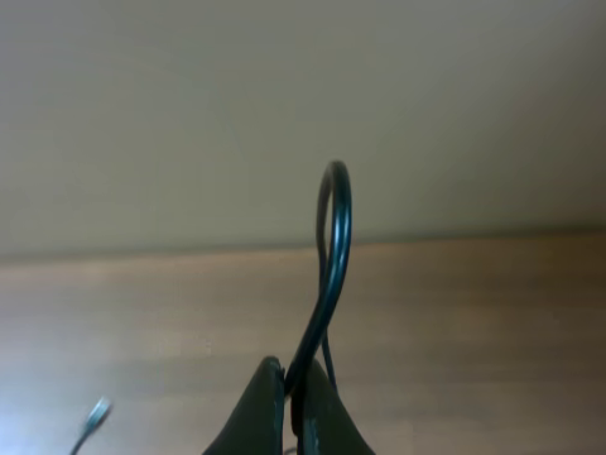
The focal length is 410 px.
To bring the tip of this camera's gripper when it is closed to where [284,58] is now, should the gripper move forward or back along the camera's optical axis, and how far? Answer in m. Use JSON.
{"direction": "forward", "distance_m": 0.357}

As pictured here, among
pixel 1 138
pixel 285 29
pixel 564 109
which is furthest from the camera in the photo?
pixel 564 109

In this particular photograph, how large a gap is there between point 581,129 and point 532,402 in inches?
15.08

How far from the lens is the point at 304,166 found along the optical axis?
57.3 cm

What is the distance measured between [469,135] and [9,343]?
28.40 inches

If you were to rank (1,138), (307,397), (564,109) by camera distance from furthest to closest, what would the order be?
(564,109) > (1,138) > (307,397)

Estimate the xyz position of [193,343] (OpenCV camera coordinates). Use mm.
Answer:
(-159, 168, 591)

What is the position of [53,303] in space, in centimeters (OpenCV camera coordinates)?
(-39.1, 12.0, 62.7)

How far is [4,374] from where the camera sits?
21.68 inches

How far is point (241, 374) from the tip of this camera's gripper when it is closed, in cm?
50.2

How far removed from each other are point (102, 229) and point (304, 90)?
0.371 metres

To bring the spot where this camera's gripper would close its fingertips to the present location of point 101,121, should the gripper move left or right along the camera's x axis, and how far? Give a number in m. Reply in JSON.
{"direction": "left", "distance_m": 0.238}

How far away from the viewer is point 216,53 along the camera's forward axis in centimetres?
43.8

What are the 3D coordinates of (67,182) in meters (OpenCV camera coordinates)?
(-0.318, -0.060, 0.540)

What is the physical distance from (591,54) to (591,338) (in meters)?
0.396

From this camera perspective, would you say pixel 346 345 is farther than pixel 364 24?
Yes

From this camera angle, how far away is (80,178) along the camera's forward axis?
53.8cm

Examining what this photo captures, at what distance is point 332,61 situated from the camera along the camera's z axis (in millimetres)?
462

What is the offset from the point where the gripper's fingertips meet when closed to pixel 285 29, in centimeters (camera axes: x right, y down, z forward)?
(-1.5, -24.3, 33.4)

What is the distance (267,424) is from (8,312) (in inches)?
28.31

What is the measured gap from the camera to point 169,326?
1.991 ft

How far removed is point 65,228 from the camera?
60.0 centimetres

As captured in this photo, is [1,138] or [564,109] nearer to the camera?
[1,138]

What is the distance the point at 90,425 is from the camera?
511mm

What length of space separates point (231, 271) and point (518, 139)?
475mm

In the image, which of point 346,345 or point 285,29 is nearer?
point 285,29

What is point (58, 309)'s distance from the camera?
0.622 metres
